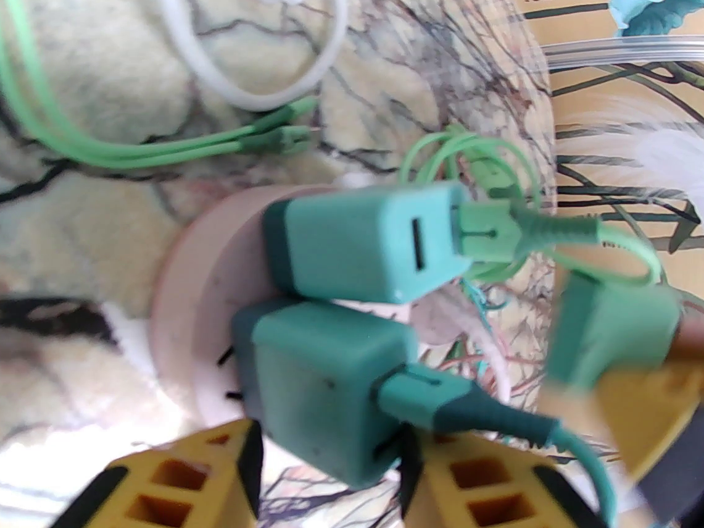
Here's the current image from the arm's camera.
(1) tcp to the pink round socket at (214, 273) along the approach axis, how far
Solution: Still 2.7 centimetres.
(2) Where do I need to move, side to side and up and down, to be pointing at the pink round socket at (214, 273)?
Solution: Translate 2.4 centimetres to the left and 2.6 centimetres up.
